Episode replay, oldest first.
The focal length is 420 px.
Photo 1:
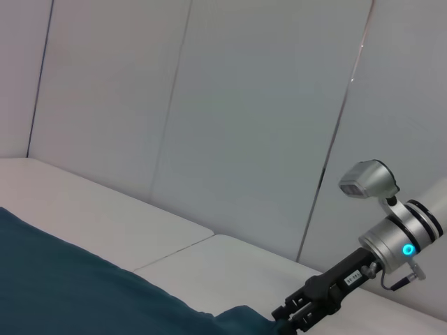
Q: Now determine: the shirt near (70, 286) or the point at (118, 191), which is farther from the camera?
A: The point at (118, 191).
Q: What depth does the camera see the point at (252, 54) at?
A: Roughly 88.7 centimeters.
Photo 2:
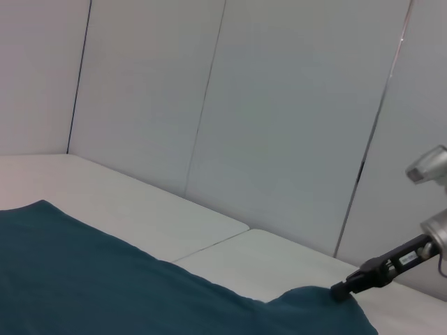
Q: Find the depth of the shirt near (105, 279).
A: Roughly 55.8 centimeters.
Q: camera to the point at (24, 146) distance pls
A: Roughly 104.1 centimeters.
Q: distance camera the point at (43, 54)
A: Roughly 101.6 centimeters.
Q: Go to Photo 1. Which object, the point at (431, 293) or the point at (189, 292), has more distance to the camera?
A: The point at (431, 293).
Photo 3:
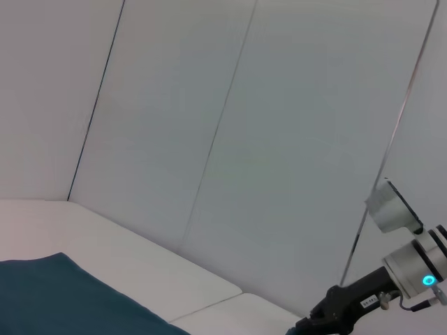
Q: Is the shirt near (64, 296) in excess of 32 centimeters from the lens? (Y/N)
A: Y.
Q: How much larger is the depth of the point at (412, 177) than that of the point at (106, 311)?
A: Roughly 17.1 centimeters.
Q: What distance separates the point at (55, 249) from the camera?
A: Roughly 81.4 centimeters.
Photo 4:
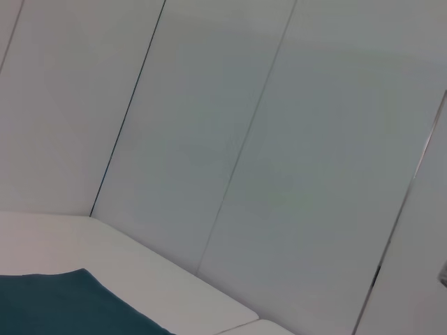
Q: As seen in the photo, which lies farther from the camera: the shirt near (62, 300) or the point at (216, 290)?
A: The point at (216, 290).
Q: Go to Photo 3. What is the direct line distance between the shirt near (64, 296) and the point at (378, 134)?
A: Roughly 63.2 centimeters.
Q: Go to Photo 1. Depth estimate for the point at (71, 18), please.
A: Roughly 105.1 centimeters.
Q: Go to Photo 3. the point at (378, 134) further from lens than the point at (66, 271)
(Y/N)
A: Y.
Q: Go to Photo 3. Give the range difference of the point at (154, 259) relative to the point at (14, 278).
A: Roughly 29.7 centimeters.
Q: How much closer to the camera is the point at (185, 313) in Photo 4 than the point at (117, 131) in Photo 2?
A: 29.9 centimeters.
